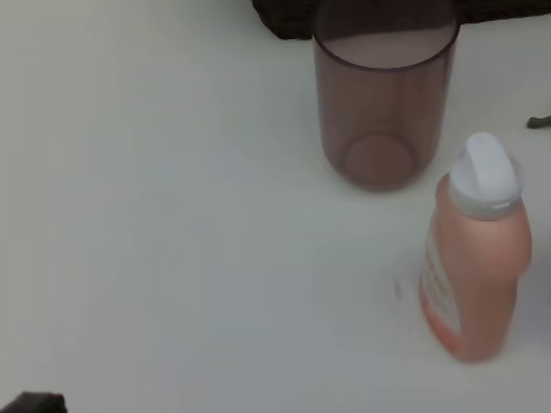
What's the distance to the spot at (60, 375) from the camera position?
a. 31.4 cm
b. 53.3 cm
a. 31.4 cm
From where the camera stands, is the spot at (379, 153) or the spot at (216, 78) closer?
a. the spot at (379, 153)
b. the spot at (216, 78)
a. the spot at (379, 153)
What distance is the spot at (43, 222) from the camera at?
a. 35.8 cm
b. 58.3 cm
a. 35.8 cm
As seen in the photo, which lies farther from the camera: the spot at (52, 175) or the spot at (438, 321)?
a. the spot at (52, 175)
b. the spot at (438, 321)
a. the spot at (52, 175)
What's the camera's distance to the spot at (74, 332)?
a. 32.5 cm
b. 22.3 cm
a. 32.5 cm
